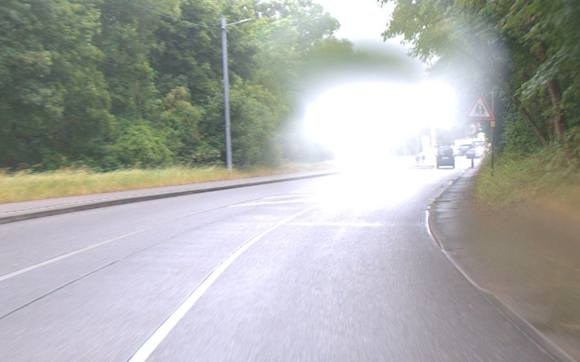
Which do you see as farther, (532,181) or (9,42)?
(9,42)

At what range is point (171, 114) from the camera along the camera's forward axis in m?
47.8

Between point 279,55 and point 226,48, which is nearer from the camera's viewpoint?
point 226,48

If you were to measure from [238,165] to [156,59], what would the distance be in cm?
799

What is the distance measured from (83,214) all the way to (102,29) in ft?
83.7

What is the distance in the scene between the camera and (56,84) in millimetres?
37341

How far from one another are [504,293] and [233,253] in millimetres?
5307

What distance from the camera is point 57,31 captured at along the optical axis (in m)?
37.6

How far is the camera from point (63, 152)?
4099cm

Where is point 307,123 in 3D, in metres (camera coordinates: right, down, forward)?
(1.40, -4.45, 69.23)

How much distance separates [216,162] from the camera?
49.4m

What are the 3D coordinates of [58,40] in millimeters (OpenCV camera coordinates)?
(-10332, -5965, 37680)

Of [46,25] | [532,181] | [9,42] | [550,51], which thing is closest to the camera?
[550,51]

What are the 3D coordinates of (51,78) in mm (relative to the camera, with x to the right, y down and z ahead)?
(-11352, -4639, 40269)

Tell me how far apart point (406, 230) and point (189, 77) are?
35255mm

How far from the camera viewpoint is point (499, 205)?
19.4 m

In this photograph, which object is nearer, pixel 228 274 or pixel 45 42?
pixel 228 274

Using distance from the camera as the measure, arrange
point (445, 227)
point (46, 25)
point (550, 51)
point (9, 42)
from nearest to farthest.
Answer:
point (550, 51)
point (445, 227)
point (9, 42)
point (46, 25)

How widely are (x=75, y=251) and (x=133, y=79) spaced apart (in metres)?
42.3

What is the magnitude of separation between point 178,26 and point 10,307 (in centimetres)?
4271

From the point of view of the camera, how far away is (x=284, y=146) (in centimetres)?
6648

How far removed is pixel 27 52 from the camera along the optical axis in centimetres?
3398

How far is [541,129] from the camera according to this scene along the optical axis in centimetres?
1921
